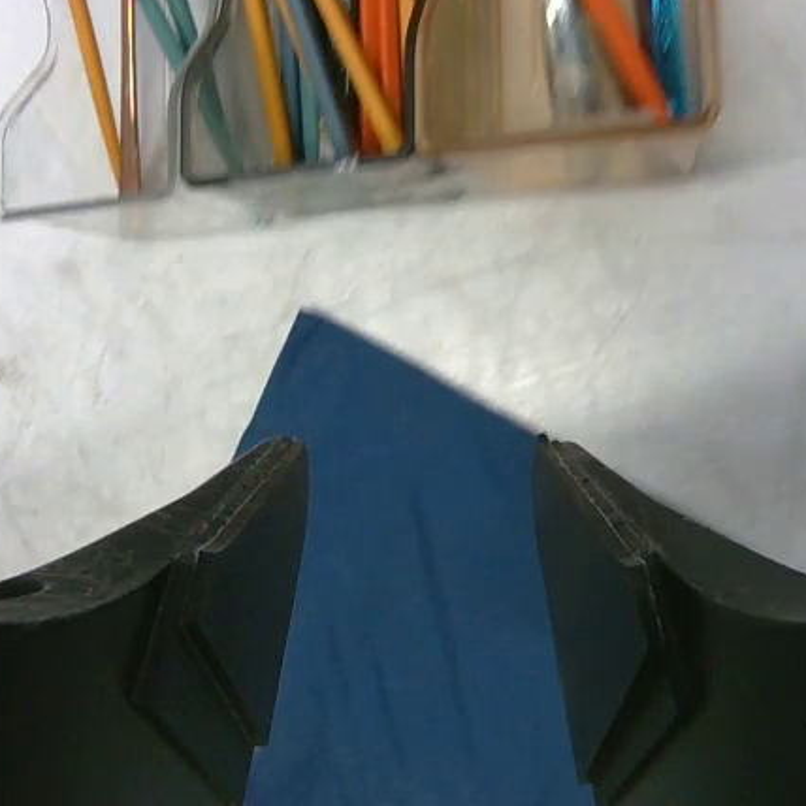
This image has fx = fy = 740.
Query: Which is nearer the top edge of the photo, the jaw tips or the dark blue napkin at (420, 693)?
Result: The jaw tips.
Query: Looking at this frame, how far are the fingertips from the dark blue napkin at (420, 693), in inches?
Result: 6.3 in.
